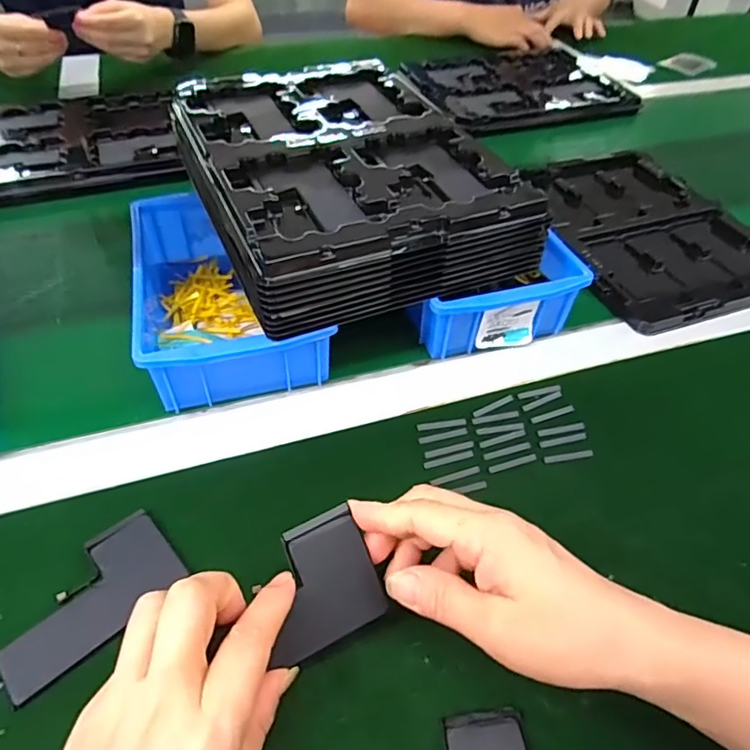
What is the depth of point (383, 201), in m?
0.422
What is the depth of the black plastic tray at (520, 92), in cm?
79.7
